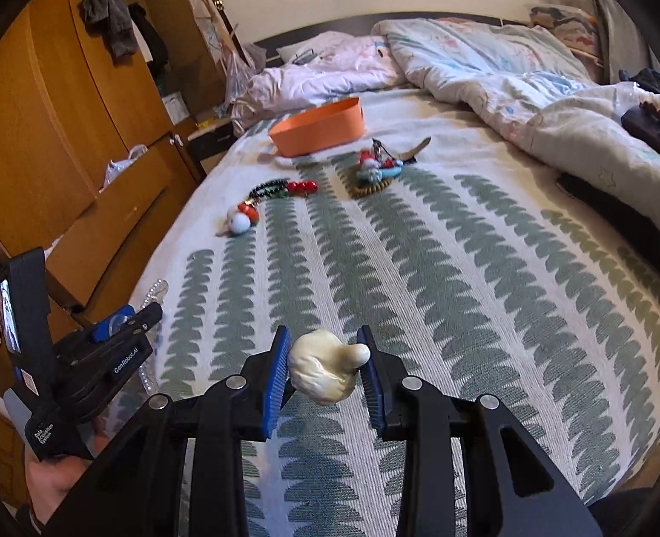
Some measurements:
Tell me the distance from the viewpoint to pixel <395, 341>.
Approximately 189 mm.
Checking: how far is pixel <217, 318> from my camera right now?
It's roughly 257 mm from the lens.
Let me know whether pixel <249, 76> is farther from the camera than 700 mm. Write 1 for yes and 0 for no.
1
